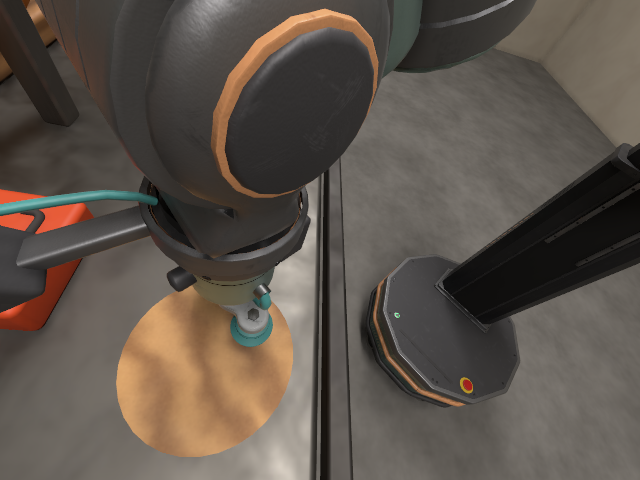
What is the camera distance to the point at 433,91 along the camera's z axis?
272.1cm

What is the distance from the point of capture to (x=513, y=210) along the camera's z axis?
1962mm

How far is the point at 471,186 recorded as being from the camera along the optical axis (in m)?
1.999

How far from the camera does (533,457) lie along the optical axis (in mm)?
1096

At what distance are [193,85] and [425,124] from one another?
103.61 inches

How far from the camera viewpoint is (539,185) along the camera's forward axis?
7.317 ft

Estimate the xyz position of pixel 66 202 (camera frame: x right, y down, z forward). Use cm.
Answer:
(-7.9, -1.2, 8.7)

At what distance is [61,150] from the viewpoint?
38.7 centimetres

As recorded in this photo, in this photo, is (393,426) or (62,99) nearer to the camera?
(62,99)

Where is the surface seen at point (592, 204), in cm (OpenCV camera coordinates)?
(63.7, -8.3, 65.1)

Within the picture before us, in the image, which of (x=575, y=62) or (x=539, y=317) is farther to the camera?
(x=575, y=62)

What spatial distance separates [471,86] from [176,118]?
3.784m

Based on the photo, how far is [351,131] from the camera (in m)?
0.073

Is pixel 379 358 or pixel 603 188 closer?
pixel 603 188

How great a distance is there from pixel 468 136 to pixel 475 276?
1.897 m

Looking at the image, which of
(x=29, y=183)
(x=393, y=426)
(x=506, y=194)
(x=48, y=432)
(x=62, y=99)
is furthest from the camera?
(x=506, y=194)

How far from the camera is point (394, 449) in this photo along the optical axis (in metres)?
0.998

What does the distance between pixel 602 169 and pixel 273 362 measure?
82.1cm

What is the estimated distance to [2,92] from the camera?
41.7 centimetres

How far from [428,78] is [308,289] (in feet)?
10.639

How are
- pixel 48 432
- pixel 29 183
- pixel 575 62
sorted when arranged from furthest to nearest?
1. pixel 575 62
2. pixel 29 183
3. pixel 48 432

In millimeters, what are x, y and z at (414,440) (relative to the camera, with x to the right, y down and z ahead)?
(349, 741, 1029)

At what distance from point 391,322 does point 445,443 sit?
0.526 meters
